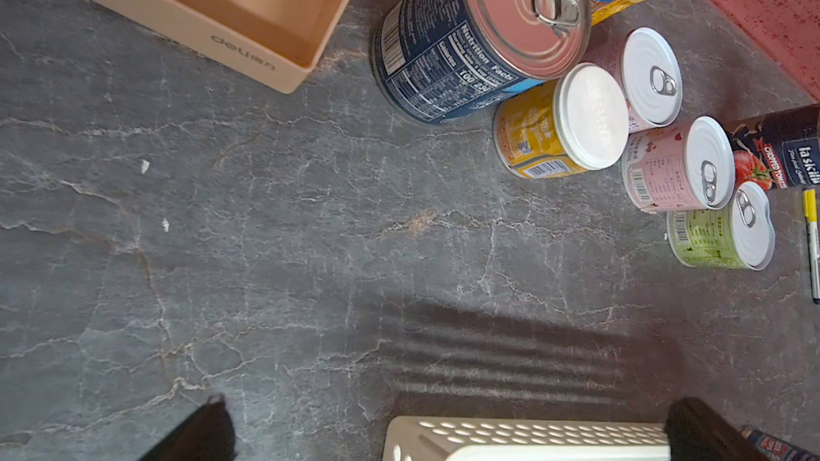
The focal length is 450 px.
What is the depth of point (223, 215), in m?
0.24
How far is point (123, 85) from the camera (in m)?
0.23
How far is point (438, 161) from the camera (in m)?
0.32
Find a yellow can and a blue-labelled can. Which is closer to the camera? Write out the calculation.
Yellow can: at (564, 123), depth ≈ 28.5 cm
Blue-labelled can: at (487, 28), depth ≈ 21.1 cm
Compare the depths: 21.1 < 28.5
Closer to the camera: blue-labelled can
